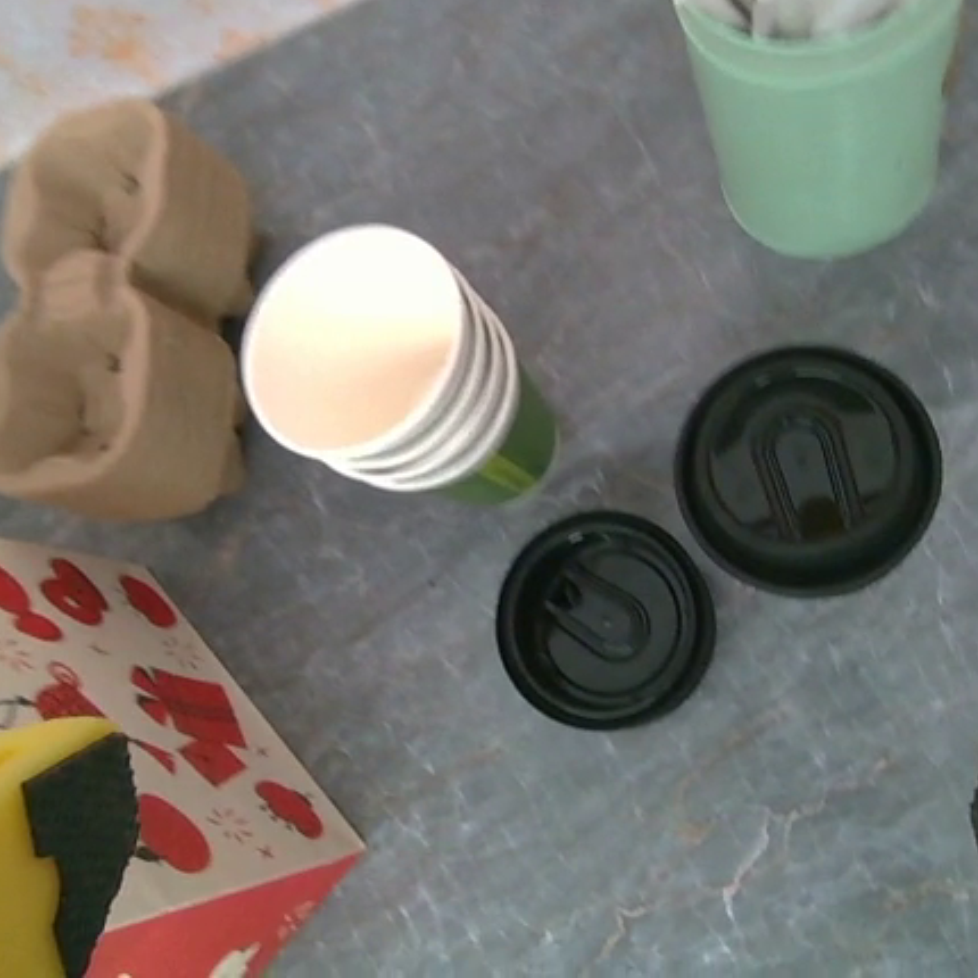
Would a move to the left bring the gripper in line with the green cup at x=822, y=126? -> Nope.
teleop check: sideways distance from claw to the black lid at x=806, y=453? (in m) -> Looks like 0.085m to the right.
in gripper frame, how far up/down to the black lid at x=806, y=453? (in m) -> Shift 0.066m down.
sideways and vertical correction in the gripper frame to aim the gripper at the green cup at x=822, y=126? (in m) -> The gripper should go 0.104m to the right and 0.027m up.
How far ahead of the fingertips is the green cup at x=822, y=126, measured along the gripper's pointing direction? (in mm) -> 289mm along the approach axis.
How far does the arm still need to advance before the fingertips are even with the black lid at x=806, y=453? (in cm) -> Close to 19.4cm.
